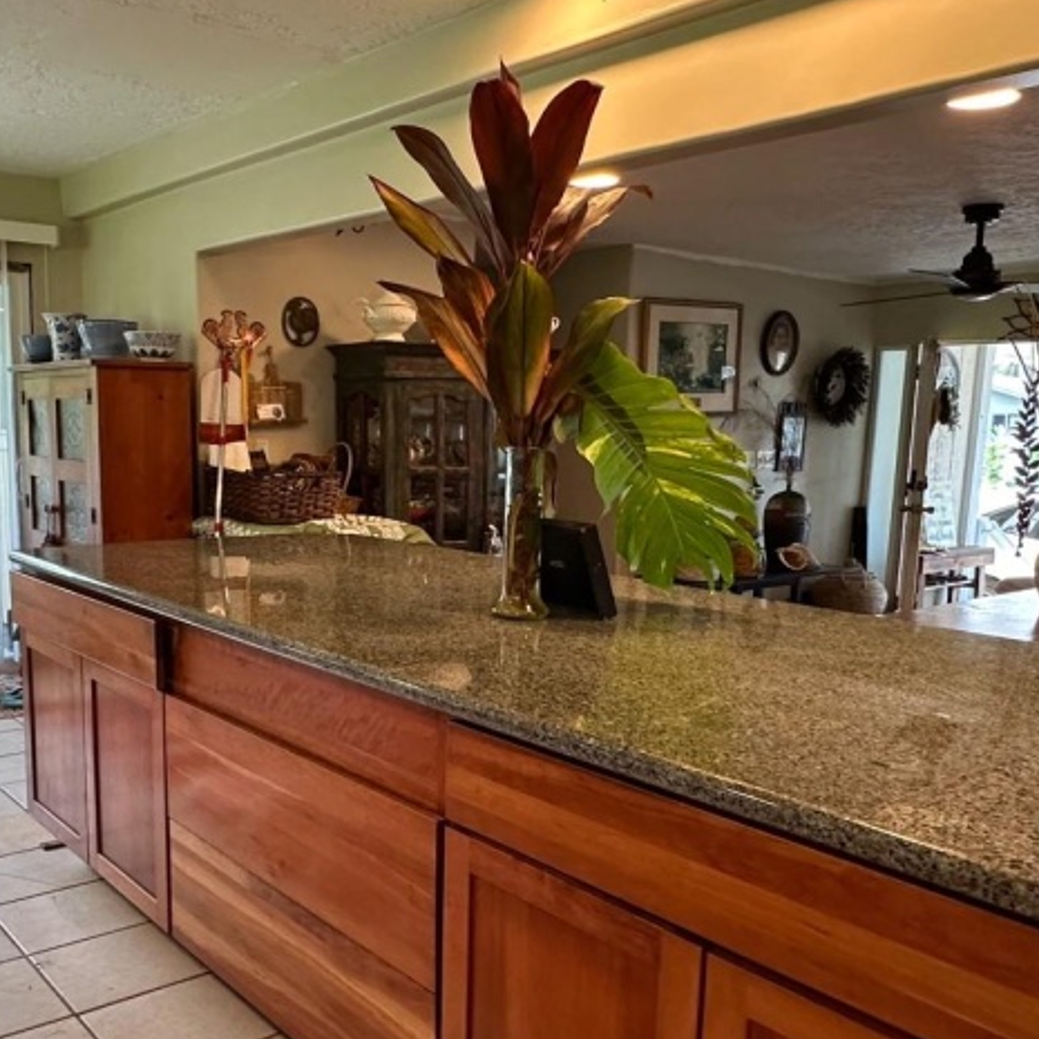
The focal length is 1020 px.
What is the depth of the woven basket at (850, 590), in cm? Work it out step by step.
Opposite edges: (803, 584), (888, 595)
Actual span ≈ 39.2 cm
Span in the image = √((888 − 803)² + (595 − 584)²) = 86 px
Distance from the camera = focal length × actual span ÷ span in the image = 1020 × 39.2 ÷ 86 = 464.9 cm
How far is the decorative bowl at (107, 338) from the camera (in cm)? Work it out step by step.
Opposite edges: (78, 326), (137, 326)
Actual span ≈ 23.5 cm
Span in the image = 137 − 78 = 59 px
Distance from the camera = focal length × actual span ÷ span in the image = 1020 × 23.5 ÷ 59 = 406.3 cm
